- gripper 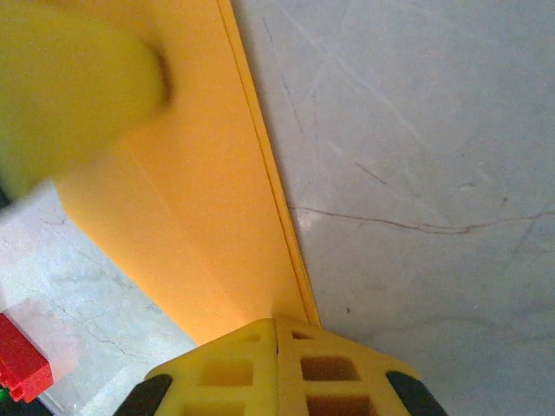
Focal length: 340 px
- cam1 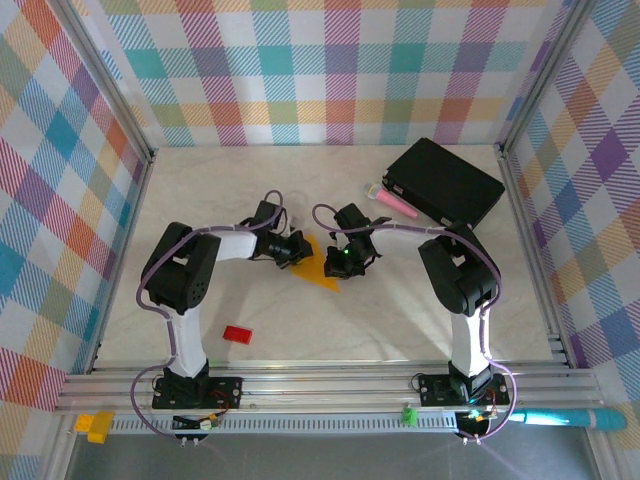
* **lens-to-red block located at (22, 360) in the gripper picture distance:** 24.6 cm
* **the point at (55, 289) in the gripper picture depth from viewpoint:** 17.9 cm
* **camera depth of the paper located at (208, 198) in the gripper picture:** 8.6 cm
